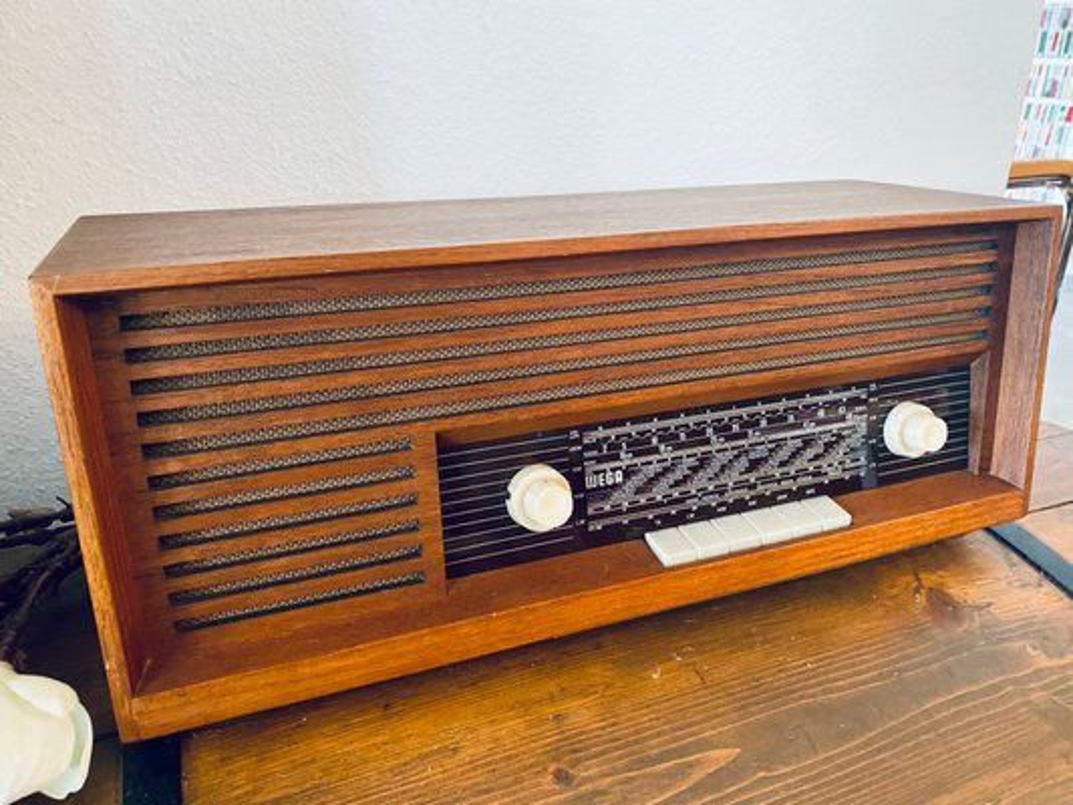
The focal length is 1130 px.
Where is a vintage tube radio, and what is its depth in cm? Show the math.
Position in the image: (516, 415)
Edge pixels: (73, 488), (1039, 335)
Size in pixels = sqrt((1039 - 73)**2 + (488 - 335)**2) = 978 px
True size ~ 52.1 cm
Depth = focal length * true size / size in pixels = 1130 * 52.1 / 978 = 60.2 cm
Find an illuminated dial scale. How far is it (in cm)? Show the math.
Position in the image: (697, 469)
Edge pixels: (443, 518), (967, 421)
Size in pixels = sqrt((967 - 443)**2 + (518 - 421)**2) = 533 px
True size ~ 30.7 cm
Depth = focal length * true size / size in pixels = 1130 * 30.7 / 533 = 65.1 cm
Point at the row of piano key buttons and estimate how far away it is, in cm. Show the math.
Position in the image: (745, 530)
Edge pixels: (651, 548), (848, 512)
Size in pixels = sqrt((848 - 651)**2 + (548 - 512)**2) = 200 px
True size ~ 11.6 cm
Depth = focal length * true size / size in pixels = 1130 * 11.6 / 200 = 65.5 cm
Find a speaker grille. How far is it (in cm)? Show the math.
Position in the image: (421, 355)
Edge pixels: (123, 492), (993, 242)
Size in pixels = sqrt((993 - 123)**2 + (492 - 242)**2) = 905 px
True size ~ 46.3 cm
Depth = focal length * true size / size in pixels = 1130 * 46.3 / 905 = 57.8 cm
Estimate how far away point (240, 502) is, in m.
0.564
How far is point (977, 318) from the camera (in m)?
0.706
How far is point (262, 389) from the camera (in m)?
0.549
